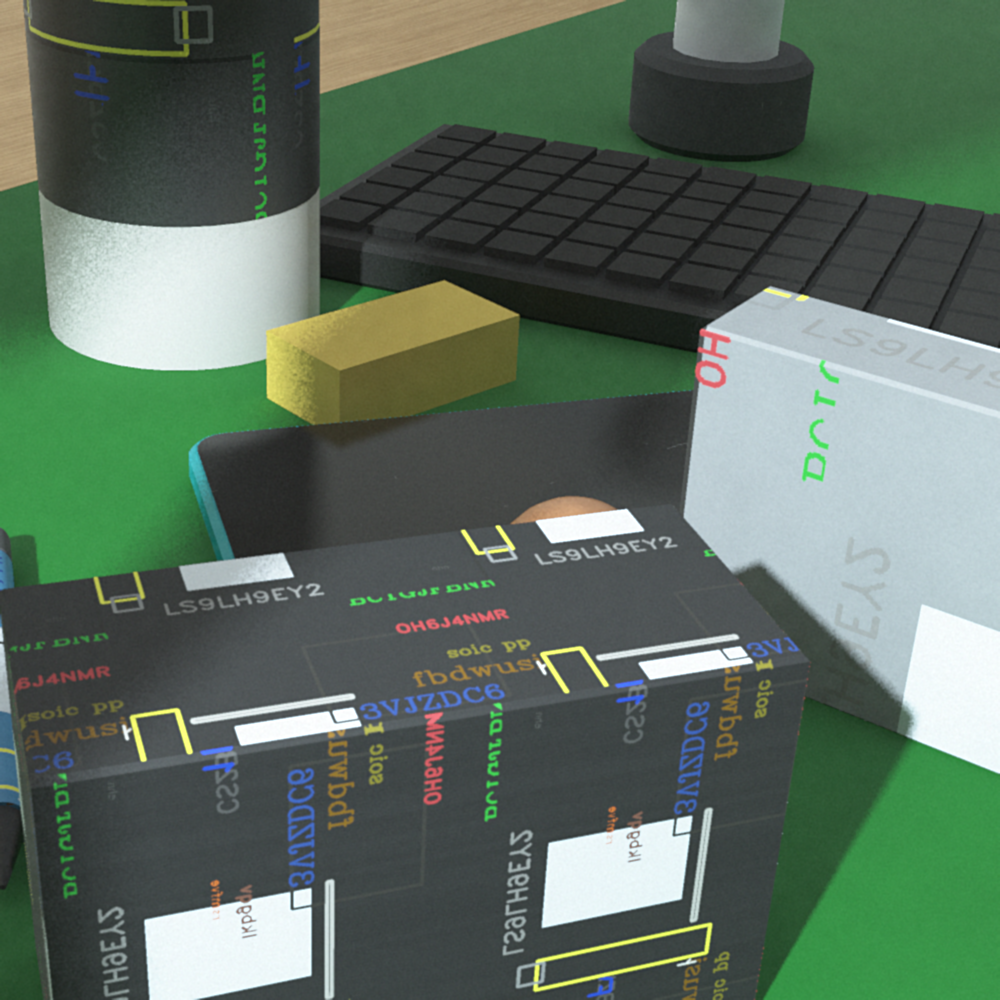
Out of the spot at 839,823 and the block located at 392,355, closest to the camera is the spot at 839,823.
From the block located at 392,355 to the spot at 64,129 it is 102 millimetres.
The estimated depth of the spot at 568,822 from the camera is 227 millimetres.
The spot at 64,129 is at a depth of 432 millimetres.
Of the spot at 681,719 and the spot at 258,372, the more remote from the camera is the spot at 258,372.
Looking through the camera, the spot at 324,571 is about 241 millimetres away.
